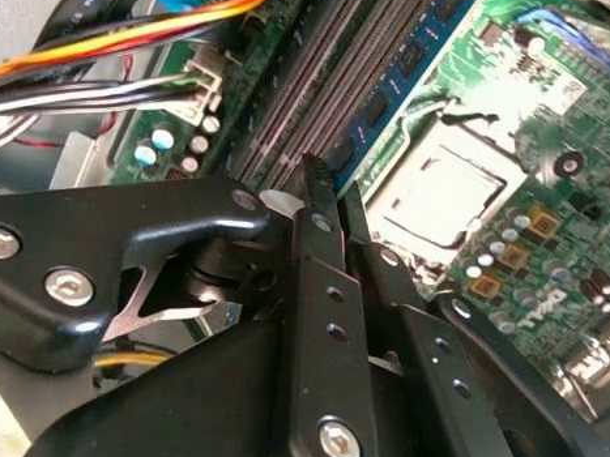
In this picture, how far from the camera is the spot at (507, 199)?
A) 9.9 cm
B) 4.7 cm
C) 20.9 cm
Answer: C) 20.9 cm
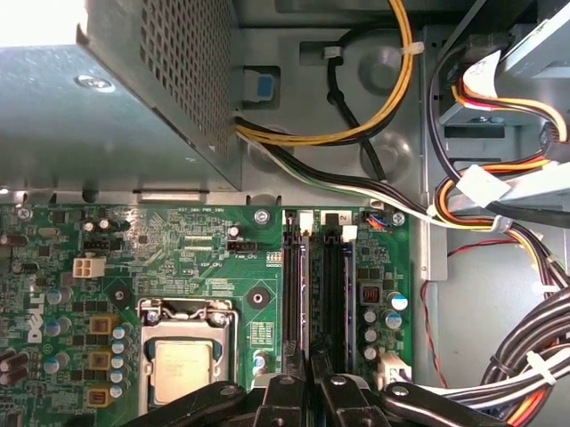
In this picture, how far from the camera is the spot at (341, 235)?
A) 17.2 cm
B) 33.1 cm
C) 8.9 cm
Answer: A) 17.2 cm
